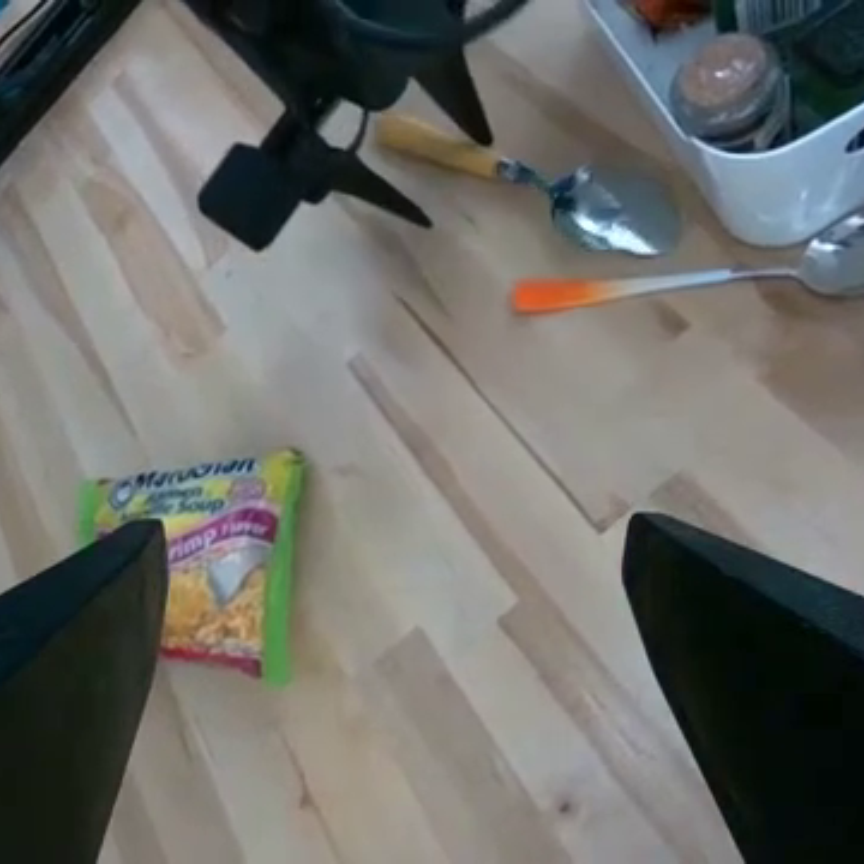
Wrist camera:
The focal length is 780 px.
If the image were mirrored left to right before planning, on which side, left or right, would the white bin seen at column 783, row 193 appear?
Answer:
left
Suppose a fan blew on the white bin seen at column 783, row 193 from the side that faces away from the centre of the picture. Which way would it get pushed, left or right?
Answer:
left
